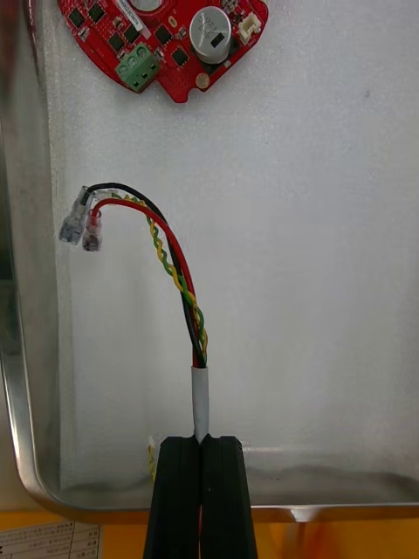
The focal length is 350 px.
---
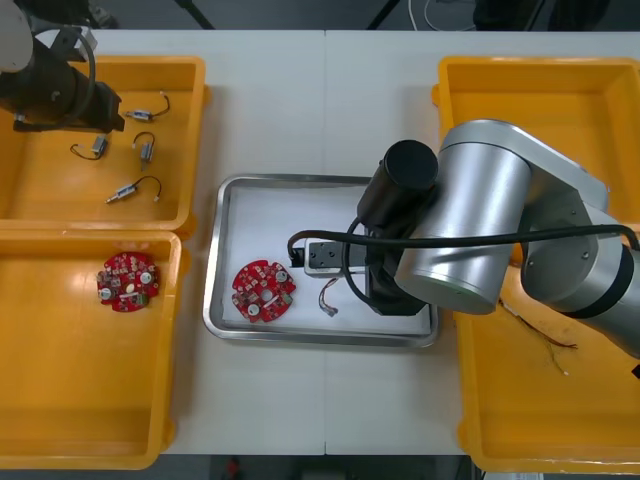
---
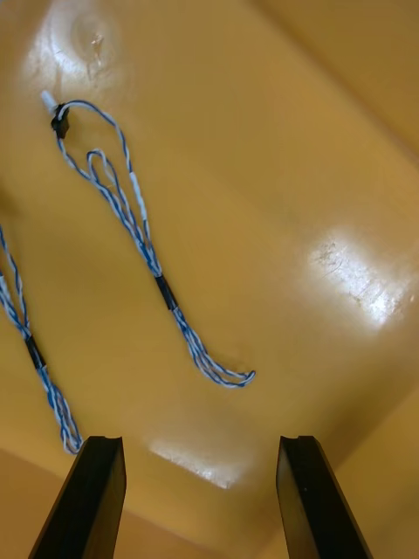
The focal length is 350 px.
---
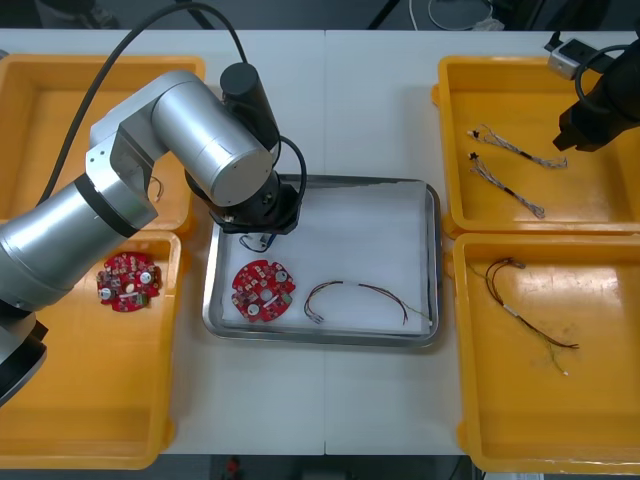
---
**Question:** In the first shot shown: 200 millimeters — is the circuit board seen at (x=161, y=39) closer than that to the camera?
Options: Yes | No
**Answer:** Yes

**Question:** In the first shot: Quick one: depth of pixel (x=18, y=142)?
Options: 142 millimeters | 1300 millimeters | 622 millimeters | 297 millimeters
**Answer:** 142 millimeters

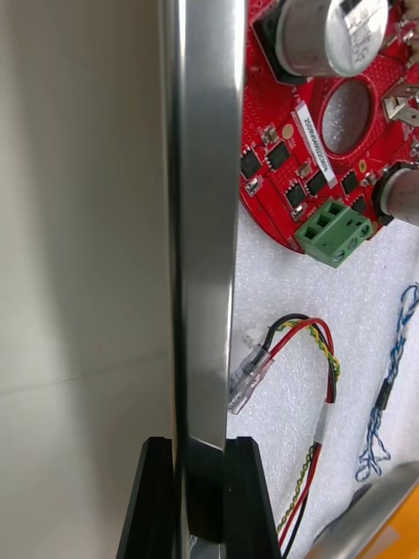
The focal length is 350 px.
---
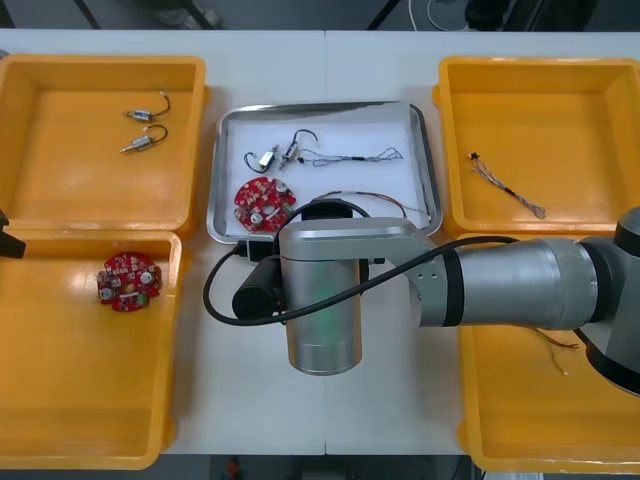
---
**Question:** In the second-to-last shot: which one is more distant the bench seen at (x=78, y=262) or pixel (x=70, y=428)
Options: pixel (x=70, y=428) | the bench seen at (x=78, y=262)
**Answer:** pixel (x=70, y=428)

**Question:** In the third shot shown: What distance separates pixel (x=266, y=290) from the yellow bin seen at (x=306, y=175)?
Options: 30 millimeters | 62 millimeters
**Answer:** 62 millimeters

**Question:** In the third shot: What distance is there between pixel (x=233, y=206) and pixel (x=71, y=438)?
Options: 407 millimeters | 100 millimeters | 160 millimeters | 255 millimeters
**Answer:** 160 millimeters

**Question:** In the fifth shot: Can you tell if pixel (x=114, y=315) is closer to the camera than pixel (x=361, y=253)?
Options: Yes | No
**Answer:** Yes

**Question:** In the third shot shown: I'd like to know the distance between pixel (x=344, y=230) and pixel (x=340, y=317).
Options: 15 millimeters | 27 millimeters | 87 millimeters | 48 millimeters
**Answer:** 48 millimeters

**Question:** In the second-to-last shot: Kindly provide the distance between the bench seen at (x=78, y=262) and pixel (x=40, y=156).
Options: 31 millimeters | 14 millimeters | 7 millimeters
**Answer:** 31 millimeters

